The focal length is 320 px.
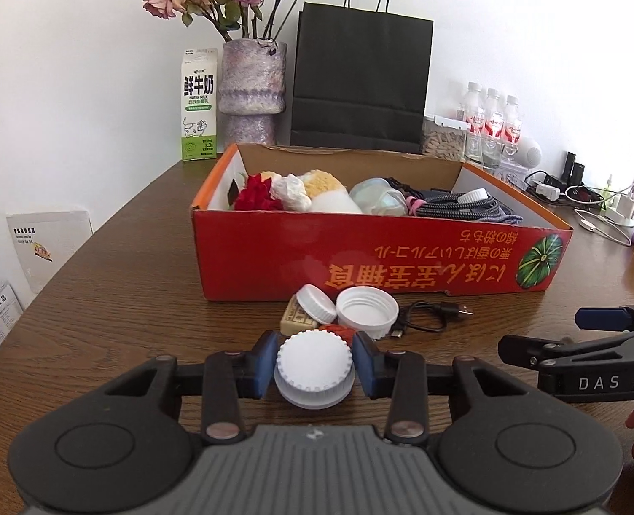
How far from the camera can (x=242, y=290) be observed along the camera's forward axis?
0.697 feet

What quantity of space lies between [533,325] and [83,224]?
1.012 meters

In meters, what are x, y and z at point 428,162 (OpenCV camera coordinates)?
(0.158, -0.134, 0.411)

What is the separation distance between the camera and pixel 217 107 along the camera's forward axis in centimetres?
54.8

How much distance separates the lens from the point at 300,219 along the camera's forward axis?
187mm

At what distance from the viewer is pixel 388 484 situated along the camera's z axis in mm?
43

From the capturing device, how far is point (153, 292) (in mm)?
220

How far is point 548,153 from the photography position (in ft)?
2.289

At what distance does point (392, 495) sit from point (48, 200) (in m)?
1.050

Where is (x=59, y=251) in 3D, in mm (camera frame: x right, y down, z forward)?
(-823, -21, 757)

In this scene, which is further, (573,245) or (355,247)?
(573,245)

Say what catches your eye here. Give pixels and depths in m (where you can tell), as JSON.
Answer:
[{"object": "table", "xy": [121, 282], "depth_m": 0.225}, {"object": "box", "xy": [378, 257], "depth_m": 0.209}, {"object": "smaller cap", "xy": [317, 302], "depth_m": 0.192}, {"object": "black cable", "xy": [428, 318]}, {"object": "open lid", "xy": [367, 312], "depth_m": 0.200}, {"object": "small tan block", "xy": [296, 318], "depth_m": 0.192}]

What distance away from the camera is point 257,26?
45.9 cm

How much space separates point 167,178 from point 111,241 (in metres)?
0.226

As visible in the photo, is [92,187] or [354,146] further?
[92,187]

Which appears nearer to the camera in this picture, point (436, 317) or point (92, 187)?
point (436, 317)

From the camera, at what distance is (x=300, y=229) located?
0.191 metres

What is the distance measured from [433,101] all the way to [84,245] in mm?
725
